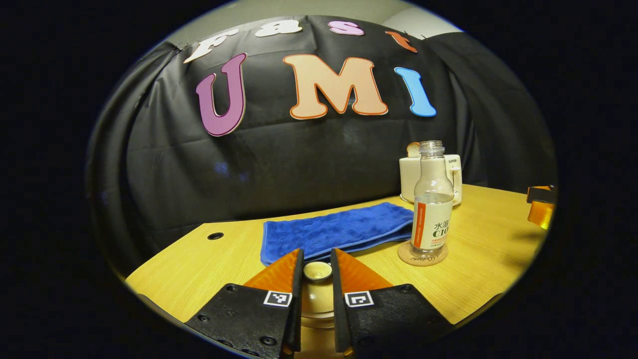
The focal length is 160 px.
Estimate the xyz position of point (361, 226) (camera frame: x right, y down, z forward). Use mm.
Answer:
(75, 96, 296)

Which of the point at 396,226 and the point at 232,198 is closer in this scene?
the point at 396,226

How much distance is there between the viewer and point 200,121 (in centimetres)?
41.8

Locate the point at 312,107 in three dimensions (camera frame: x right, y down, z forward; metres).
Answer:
(-0.031, -0.268, 0.455)

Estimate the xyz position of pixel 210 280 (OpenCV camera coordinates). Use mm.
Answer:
(-189, 186, 169)

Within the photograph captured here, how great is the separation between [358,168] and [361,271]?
0.460 metres

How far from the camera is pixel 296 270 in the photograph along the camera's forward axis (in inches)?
4.24

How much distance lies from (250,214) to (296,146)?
0.316 meters

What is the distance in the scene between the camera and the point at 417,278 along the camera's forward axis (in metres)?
0.152

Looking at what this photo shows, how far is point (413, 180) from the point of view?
17.64 inches

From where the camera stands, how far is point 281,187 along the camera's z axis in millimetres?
520

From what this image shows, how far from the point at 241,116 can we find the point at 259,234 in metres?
0.383

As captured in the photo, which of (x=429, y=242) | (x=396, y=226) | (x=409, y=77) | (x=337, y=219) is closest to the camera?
(x=429, y=242)

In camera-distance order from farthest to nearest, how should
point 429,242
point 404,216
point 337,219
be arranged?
point 337,219, point 404,216, point 429,242

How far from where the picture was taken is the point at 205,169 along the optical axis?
45.8 cm

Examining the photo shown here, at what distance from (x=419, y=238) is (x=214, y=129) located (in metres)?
0.639

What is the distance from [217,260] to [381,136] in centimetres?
62.7

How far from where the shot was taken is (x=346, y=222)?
1.100ft

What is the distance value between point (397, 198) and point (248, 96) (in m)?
0.669

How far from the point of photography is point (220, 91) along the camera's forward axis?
0.375m

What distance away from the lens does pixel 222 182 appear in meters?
0.482

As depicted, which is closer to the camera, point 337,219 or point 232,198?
point 337,219
